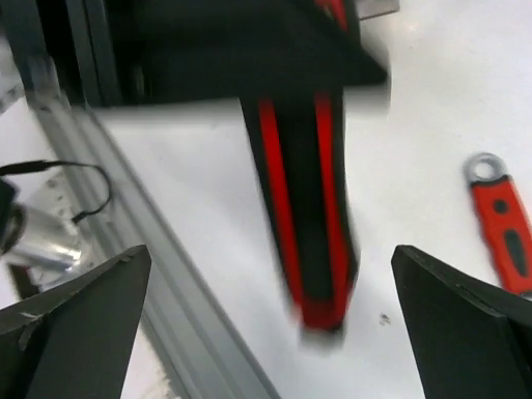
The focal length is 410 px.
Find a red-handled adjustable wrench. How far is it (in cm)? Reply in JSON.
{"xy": [502, 215], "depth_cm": 34.1}
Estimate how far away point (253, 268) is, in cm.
41.7
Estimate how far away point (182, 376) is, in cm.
40.7
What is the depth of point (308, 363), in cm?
36.5
